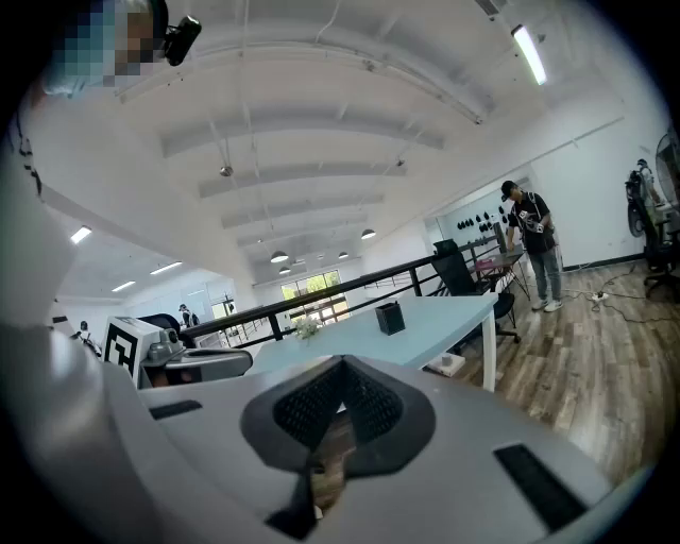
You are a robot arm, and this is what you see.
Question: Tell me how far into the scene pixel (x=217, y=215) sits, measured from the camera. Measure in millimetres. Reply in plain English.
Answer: The z-distance from the camera to pixel (x=217, y=215) is 3651 millimetres.

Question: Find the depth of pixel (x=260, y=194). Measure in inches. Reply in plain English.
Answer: From the lens, pixel (x=260, y=194) is about 141.2 inches away.

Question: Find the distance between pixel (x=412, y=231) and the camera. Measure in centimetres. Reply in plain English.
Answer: The range from the camera to pixel (x=412, y=231) is 539.7 centimetres.

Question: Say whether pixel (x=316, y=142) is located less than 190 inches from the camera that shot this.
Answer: yes

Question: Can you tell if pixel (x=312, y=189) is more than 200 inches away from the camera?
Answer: no

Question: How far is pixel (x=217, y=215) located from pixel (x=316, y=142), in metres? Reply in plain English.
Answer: Measured point to point, pixel (x=217, y=215) and pixel (x=316, y=142) are 3.244 metres apart.

